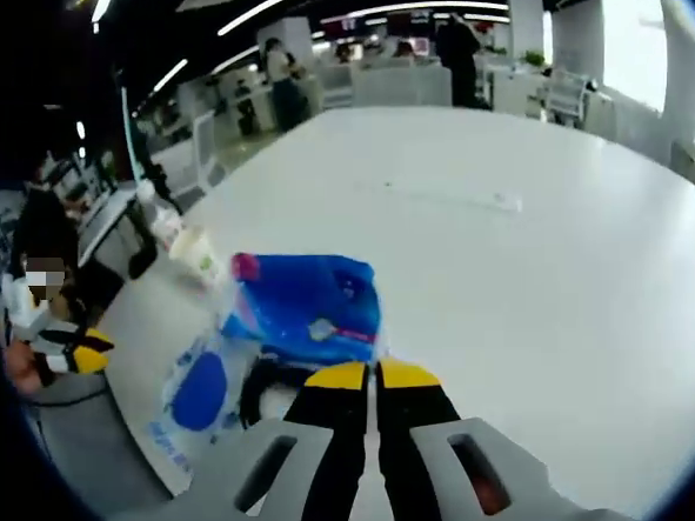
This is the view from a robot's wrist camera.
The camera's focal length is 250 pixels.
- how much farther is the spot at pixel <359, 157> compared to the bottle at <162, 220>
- ~232 millimetres
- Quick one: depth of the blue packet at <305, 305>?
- ~147 millimetres
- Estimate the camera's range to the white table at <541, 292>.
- ~221 millimetres
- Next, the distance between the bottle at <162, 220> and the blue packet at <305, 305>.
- ~308 millimetres
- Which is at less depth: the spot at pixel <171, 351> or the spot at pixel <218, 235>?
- the spot at pixel <171, 351>
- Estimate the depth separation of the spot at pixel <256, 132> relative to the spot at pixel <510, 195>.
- ~3365 millimetres
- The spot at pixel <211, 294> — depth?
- ~336 millimetres
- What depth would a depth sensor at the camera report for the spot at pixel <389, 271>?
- ~297 millimetres
